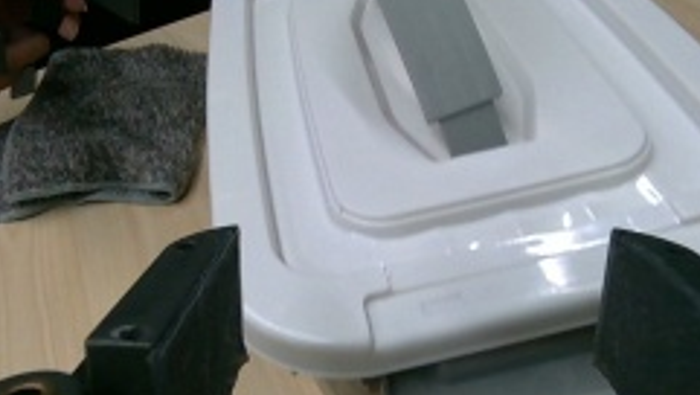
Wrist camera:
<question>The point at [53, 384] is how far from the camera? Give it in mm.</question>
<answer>About 66 millimeters from the camera.</answer>
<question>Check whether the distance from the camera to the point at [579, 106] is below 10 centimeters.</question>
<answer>Nope.</answer>
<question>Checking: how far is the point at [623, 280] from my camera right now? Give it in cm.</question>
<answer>Around 9.4 centimeters.</answer>
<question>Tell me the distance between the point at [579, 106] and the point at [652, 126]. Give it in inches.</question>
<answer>Best guess: 0.9 inches.</answer>
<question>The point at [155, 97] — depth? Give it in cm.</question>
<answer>The depth is 45.0 centimeters.</answer>
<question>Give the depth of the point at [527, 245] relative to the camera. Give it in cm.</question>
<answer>That's 16.8 centimeters.</answer>
